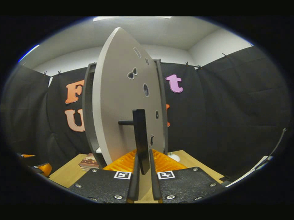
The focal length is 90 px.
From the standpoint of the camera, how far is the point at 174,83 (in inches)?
39.87

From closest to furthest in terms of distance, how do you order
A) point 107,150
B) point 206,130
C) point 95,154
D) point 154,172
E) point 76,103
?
1. point 154,172
2. point 107,150
3. point 95,154
4. point 76,103
5. point 206,130

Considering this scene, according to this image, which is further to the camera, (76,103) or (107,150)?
(76,103)

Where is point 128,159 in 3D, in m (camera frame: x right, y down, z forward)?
(-0.024, 0.074, 0.104)

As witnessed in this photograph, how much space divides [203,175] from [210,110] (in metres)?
1.233

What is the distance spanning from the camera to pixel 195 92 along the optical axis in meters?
1.045

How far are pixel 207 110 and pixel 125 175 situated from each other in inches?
50.50

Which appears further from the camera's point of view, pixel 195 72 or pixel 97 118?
pixel 195 72

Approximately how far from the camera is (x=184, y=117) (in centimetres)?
100.5

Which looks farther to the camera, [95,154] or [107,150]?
[95,154]

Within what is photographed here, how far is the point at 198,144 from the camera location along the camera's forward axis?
3.321 feet

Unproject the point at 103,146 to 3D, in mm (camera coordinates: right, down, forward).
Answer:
(-56, 54, 102)

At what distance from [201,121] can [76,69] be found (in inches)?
67.83

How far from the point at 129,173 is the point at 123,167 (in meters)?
0.024

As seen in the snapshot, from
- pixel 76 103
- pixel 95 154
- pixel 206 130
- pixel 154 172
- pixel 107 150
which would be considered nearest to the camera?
pixel 154 172

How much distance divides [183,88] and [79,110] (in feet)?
3.951

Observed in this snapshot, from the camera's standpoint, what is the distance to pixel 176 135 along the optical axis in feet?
3.242

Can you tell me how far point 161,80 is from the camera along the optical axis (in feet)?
1.491

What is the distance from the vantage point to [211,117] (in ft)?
3.195

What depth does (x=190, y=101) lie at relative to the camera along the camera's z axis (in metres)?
1.024

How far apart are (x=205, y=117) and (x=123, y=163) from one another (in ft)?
4.108

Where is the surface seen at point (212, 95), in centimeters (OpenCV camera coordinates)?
(85.3, -23.8, 95.4)

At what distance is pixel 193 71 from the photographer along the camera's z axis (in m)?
1.067
